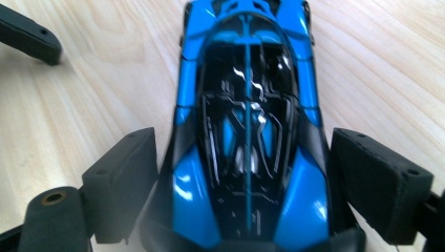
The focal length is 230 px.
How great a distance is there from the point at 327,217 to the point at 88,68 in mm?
150

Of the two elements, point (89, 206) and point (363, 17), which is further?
point (363, 17)

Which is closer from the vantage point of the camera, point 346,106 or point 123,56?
point 346,106

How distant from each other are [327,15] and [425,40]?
5.7cm

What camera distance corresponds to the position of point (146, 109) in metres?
0.126

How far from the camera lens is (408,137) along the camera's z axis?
0.111 meters

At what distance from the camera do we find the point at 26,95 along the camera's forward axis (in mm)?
137

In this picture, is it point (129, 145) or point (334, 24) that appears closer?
point (129, 145)

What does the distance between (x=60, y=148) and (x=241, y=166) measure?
4.14 inches

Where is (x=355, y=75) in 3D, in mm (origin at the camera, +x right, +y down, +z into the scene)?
(74, -28, 127)

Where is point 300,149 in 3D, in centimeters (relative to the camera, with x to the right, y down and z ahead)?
(2.9, 0.9, 8.5)

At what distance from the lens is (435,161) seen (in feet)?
0.346

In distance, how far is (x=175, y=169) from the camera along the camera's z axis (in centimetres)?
7.3

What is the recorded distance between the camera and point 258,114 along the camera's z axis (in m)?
0.088

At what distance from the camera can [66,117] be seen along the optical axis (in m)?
0.128

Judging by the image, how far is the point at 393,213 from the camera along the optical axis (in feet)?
0.203

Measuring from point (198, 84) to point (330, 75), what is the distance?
0.076m
